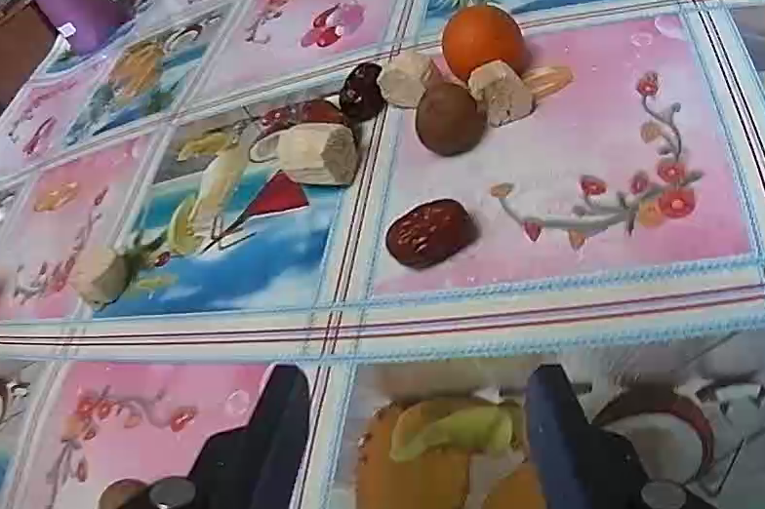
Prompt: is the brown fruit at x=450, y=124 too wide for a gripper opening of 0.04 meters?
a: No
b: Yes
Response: a

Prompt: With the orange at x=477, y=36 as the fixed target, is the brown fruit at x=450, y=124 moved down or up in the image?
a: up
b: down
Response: a

